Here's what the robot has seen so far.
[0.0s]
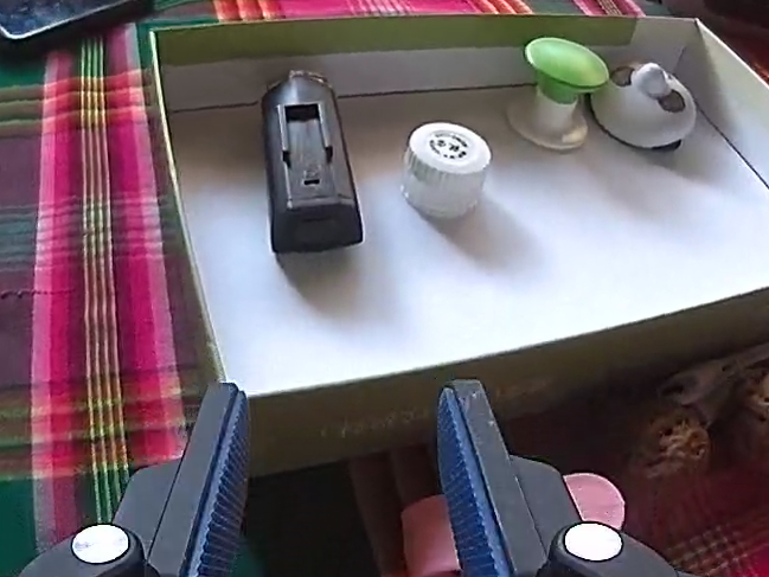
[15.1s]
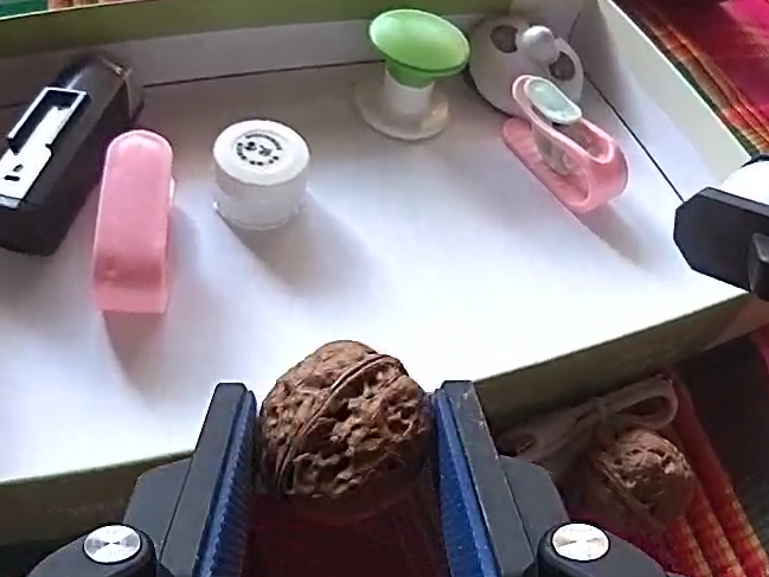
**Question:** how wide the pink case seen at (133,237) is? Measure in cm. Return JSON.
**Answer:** {"result_cm": 1.9}

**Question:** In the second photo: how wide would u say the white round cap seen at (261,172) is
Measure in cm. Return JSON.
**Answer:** {"result_cm": 2.5}

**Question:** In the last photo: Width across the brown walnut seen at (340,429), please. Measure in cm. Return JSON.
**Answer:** {"result_cm": 2.9}

